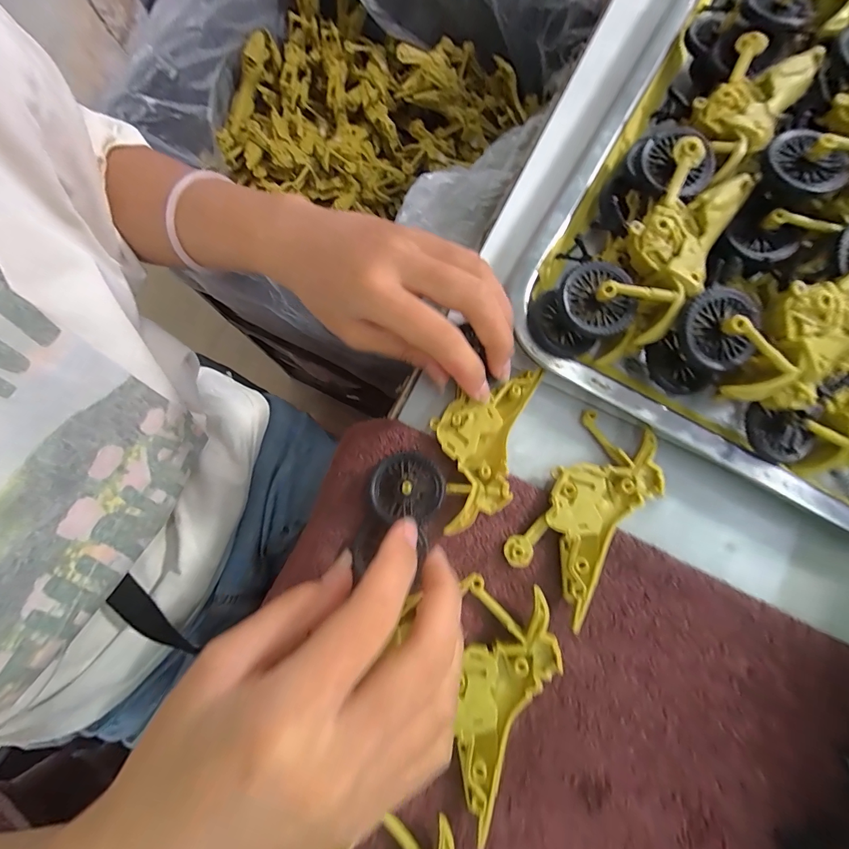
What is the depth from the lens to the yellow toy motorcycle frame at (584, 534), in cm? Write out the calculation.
Opposite edges: (588, 410), (574, 632)
Physical size parallel to the image plane ≈ 11.7 cm
Apparent size = √((588 - 574)² + (632 - 410)²) = 222 px
Focal length ≈ 390 px
Distance from the camera = focal length × physical size / apparent size = 390 × 11.7 / 222 = 20.6 cm
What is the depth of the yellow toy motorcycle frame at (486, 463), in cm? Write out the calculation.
Opposite edges: (540, 369), (445, 535)
Physical size parallel to the image plane ≈ 10.1 cm
Apparent size = √((540 - 445)² + (535 - 369)²) = 191 px
Distance from the camera = focal length × physical size / apparent size = 390 × 10.1 / 191 = 20.6 cm
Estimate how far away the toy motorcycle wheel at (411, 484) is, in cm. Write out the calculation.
Opposite edges: (367, 489), (445, 489)
Physical size parallel to the image plane ≈ 3.9 cm
Apparent size = 445 - 367 = 78 px
Distance from the camera = focal length × physical size / apparent size = 390 × 3.9 / 78 = 19.5 cm
